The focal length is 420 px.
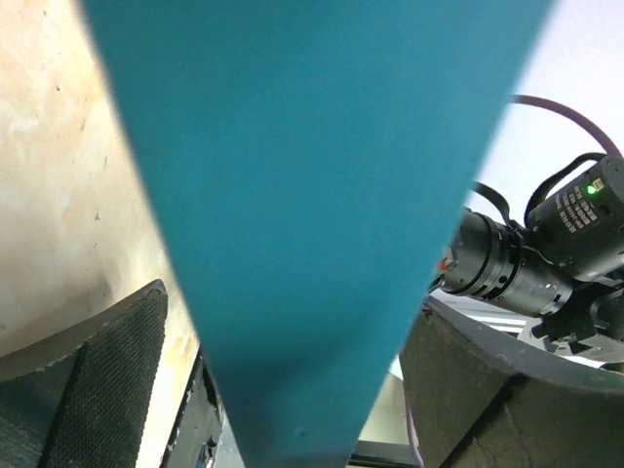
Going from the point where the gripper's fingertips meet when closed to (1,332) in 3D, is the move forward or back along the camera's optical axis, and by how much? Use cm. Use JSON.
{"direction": "back", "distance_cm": 5.9}

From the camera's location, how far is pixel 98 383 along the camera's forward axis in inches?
3.39

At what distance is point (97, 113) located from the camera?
124 mm

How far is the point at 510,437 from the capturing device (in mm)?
75

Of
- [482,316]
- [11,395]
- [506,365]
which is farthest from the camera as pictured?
[482,316]

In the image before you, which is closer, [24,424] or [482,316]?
[24,424]

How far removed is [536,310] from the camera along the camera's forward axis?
0.305 metres

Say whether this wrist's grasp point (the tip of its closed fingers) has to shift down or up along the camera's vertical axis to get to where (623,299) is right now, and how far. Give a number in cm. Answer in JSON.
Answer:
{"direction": "down", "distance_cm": 2.4}

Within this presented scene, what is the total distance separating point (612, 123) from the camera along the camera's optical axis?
607 mm

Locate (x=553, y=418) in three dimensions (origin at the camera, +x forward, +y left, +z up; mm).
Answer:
(63, -35, -27)

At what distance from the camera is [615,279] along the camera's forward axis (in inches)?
11.17

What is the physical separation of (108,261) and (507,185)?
0.649 metres

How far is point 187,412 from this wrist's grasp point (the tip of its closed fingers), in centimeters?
15.9

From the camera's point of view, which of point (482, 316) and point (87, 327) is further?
point (482, 316)

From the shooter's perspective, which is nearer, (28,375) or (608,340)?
(28,375)

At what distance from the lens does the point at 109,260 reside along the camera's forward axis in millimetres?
141

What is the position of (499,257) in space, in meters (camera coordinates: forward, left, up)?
(0.283, -0.121, -0.016)

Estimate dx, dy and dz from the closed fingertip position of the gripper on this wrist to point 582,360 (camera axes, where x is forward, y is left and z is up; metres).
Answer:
(0.167, -0.205, -0.072)

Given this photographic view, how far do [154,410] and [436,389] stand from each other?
0.153 meters

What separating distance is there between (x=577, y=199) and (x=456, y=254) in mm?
74

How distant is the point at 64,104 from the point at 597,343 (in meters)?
0.341

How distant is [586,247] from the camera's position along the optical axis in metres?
0.257

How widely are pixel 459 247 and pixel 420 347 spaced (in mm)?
163

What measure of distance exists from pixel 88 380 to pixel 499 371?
79 mm

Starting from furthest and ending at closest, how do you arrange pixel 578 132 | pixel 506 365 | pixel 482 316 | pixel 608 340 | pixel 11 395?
1. pixel 482 316
2. pixel 578 132
3. pixel 608 340
4. pixel 506 365
5. pixel 11 395

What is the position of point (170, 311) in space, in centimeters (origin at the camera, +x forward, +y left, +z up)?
(21.5, 7.4, -4.1)

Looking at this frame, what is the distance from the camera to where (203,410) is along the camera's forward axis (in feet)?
0.967
